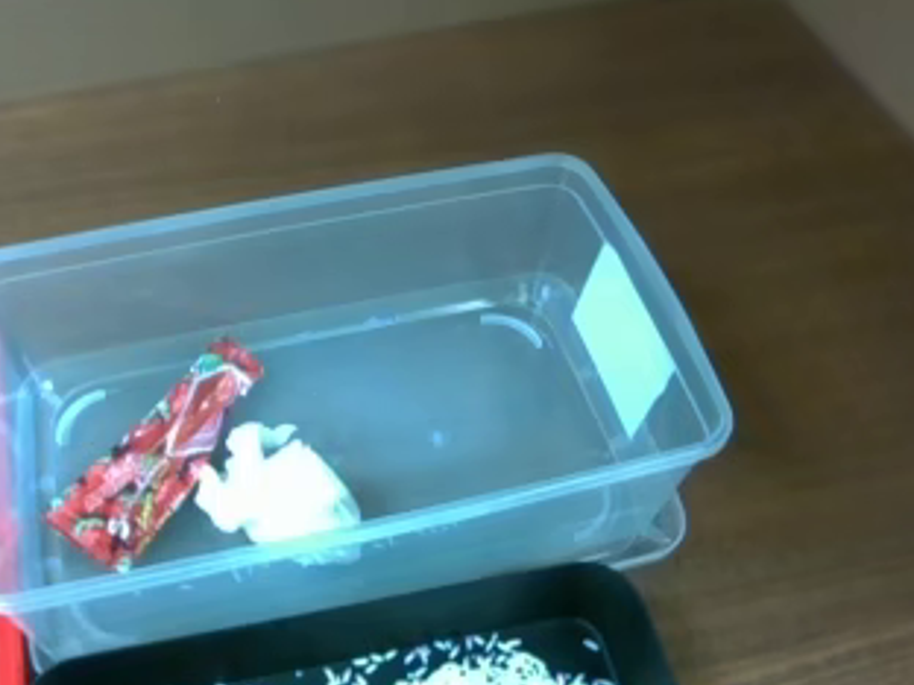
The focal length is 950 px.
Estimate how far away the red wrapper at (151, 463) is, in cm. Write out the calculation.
Real span ≈ 13.0 cm
Edges: (82, 546), (246, 351)
Span in the image = √((246 − 82)² + (546 − 351)²) = 255 px
Depth = focal length × real span ÷ span in the image = 950 × 13.0 ÷ 255 = 48.4 cm
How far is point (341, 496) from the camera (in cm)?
44.2
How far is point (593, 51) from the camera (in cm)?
69.5
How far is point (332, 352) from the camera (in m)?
0.526
